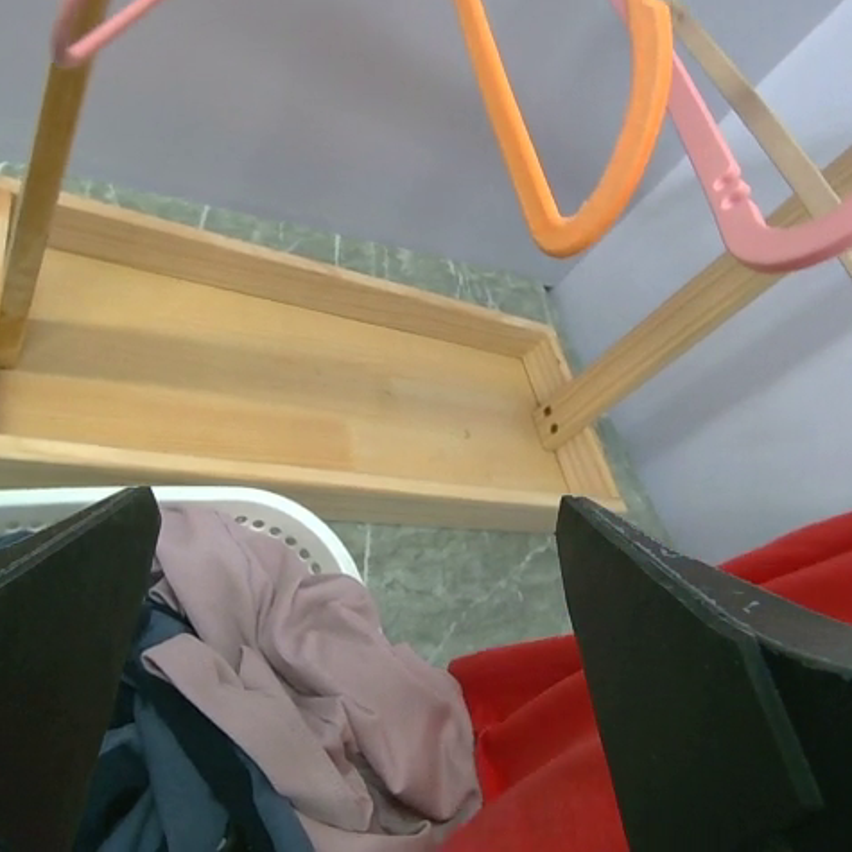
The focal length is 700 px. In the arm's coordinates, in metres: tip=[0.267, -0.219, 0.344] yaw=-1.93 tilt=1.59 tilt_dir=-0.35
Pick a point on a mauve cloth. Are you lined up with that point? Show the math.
Mauve cloth: pixel (359, 730)
Where the gripper would land if lowered vertically: (44, 805)
Offset right in the image: about 0.100 m
Offset up in the image: about 0.017 m
Image right, in the arm's axes = (cos(yaw), sin(yaw)) = (cos(-1.93), sin(-1.93)) = (-0.352, -0.936)
Image up, in the arm's axes = (-sin(yaw), cos(yaw)) = (0.936, -0.352)
Move = offset right * image right + offset up * image up = 0.100 * (-0.352, -0.936) + 0.017 * (0.936, -0.352) = (-0.019, -0.100) m
Target = tip + move = (0.267, -0.219) + (-0.019, -0.100) = (0.248, -0.319) m
Length of the move = sqrt((-0.019)^2 + (-0.100)^2) = 0.102 m
Lined up (within 0.02 m)? 0.102 >= 0.02, so no
